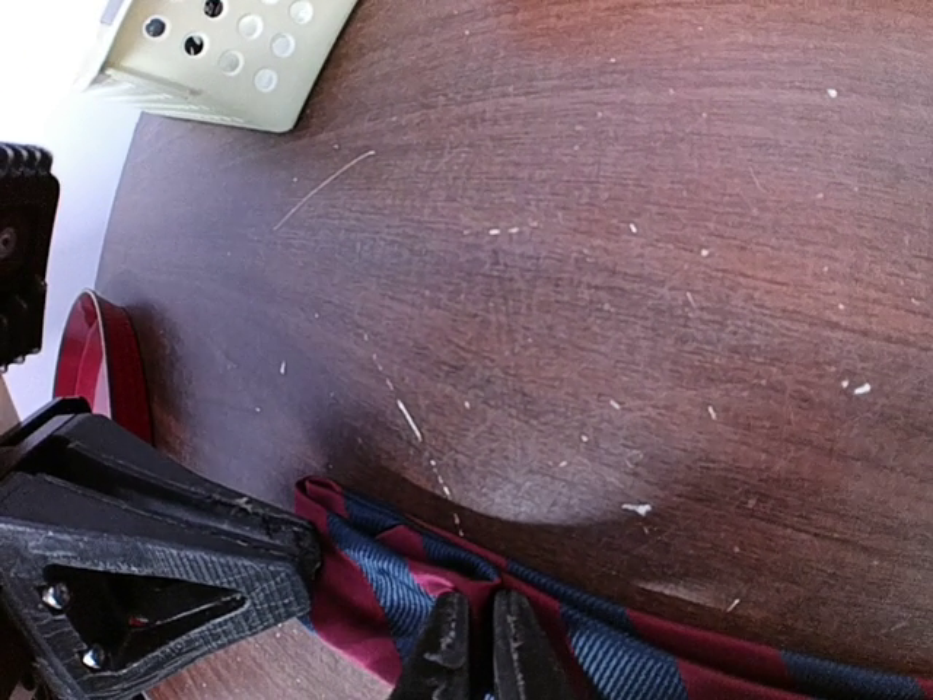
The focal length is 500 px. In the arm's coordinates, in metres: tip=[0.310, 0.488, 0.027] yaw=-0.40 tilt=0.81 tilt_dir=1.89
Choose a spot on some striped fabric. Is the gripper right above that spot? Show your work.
Striped fabric: pixel (389, 562)
Going straight down, the gripper lands at: (480, 613)
Gap right in the picture ≈ -0.025 m
Gap up in the picture ≈ 0.007 m
Picture right, in the arm's axes = (cos(yaw), sin(yaw)) = (cos(-0.40), sin(-0.40)) = (0.921, -0.389)
Picture up, in the arm's axes = (-sin(yaw), cos(yaw)) = (0.389, 0.921)
Move = gap right · picture right + gap up · picture up = -0.025 · (0.921, -0.389) + 0.007 · (0.389, 0.921) = (-0.020, 0.016) m
Goal = tip + move = (0.310, 0.488) + (-0.020, 0.016) = (0.290, 0.504) m
Distance to move = √((-0.020)² + 0.016²) = 0.026 m
Lined up (within 0.02 m)? 0.026 ≥ 0.02, so no
